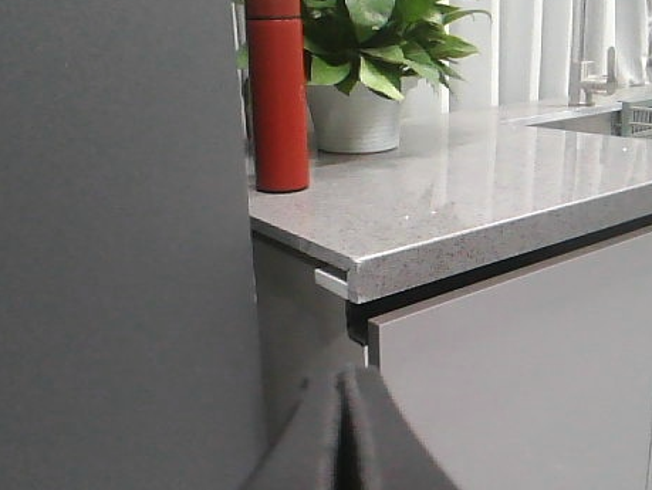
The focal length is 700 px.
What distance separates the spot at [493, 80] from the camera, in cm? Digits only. 168.9
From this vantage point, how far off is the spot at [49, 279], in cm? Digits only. 44.3
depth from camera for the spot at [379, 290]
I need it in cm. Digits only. 69.6
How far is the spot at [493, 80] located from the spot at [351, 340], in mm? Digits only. 1160
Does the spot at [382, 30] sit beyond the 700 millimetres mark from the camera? yes
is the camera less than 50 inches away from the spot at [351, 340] yes
